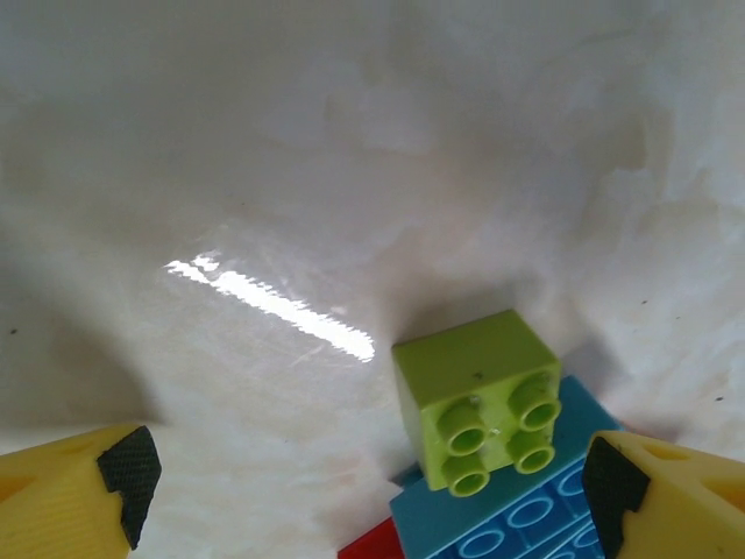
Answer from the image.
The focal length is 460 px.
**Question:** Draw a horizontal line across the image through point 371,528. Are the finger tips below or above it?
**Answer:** above

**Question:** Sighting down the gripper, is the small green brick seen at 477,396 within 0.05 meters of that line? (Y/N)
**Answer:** Y

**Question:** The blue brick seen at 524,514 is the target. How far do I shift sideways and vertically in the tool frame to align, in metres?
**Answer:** 0.042 meters to the right; 0.038 meters down

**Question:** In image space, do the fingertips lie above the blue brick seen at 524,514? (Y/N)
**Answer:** Y

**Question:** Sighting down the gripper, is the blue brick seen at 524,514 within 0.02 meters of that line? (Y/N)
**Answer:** N

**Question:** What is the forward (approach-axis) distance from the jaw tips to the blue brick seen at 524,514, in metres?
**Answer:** approximately 0.014 meters

